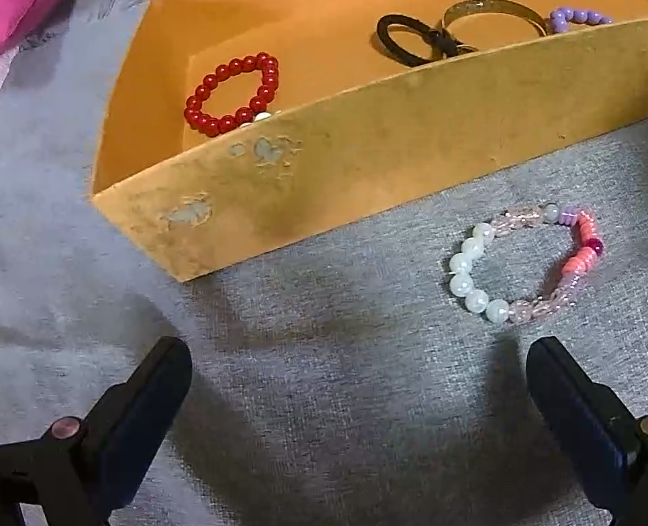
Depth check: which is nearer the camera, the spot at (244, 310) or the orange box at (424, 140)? the orange box at (424, 140)
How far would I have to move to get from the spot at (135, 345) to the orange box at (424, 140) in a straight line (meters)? about 0.144 m
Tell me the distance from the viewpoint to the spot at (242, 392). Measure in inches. about 5.6 in
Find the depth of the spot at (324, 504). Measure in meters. about 0.117 m
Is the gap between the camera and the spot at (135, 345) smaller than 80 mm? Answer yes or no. no
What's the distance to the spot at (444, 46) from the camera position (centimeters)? about 18.2 cm
